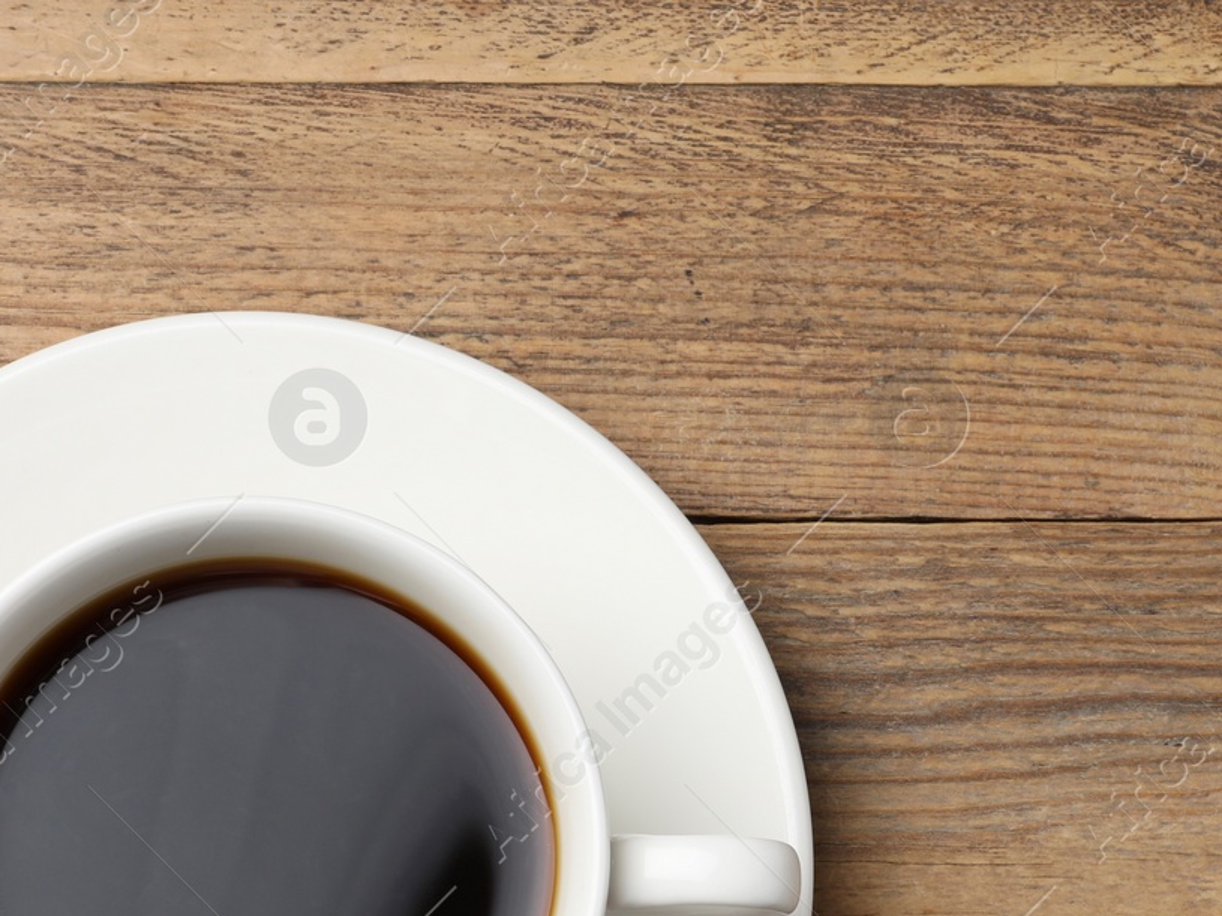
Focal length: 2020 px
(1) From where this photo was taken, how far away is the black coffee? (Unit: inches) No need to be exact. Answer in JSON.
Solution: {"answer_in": 11}
